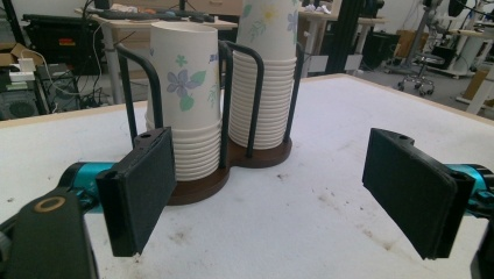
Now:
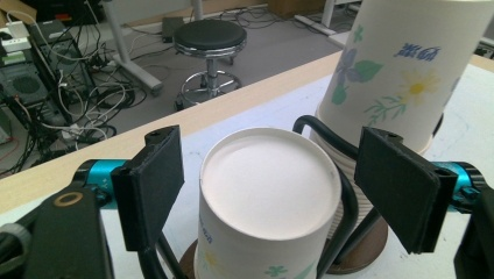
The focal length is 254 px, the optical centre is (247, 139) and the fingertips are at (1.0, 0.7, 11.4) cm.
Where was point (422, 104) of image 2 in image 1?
[273, 25]
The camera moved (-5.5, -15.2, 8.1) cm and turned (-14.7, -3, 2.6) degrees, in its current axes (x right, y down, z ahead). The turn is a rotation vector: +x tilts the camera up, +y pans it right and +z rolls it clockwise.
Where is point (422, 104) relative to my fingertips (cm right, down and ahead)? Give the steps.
Same point in image 1: (273, 25)
Lens distortion: small
Without the rotation = (273, 25) rotated by (14.7, 3, -2.6) degrees = (284, -69)
Shift in y = -69 - 104 = -173 px
Pixels from centre = -69 - 139 = -208 px
Depth = (focal length * move down - pixels from centre * move ahead) / shift = (254 * (-15.2) - (-208) * 8.1) / (-173) = (-3860.8 - (-1684.8)) / (-173) = -2176 / (-173) = 12.6 cm
Right of the camera = (x - centre x) * depth / focal length = (422 - 247) * 12.6 / 254 = 8.7 cm
Down from the camera = (y - centre y) * depth / focal length = (104 - 139) * 12.6 / 254 = -1.7 cm
Offset = (right, down, depth) - fingertips = (8.7, -1.7, 12.6) - (1.0, 0.7, 11.4) = (7.7, -2.4, 1.2) cm
Between the fingers? no
